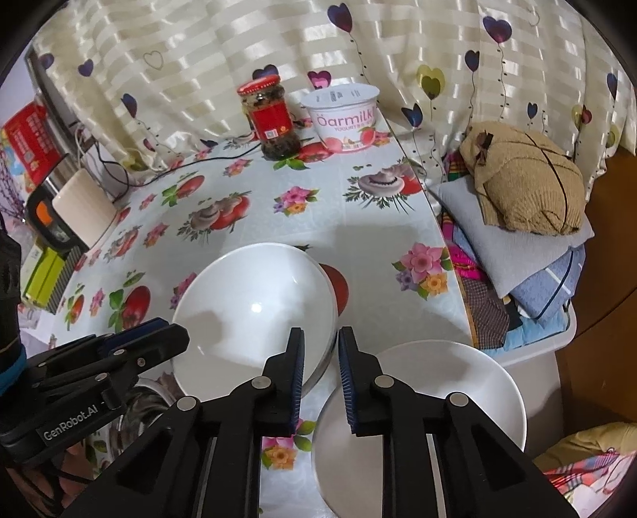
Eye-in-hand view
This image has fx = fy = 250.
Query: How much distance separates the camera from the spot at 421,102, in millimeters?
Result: 371
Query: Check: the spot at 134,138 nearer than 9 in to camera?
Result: No.
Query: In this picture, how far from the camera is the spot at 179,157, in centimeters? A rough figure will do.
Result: 48
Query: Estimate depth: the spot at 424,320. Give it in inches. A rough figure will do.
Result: 7
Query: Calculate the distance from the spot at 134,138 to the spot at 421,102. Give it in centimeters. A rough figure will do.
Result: 67
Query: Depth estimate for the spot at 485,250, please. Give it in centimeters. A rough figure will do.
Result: 38
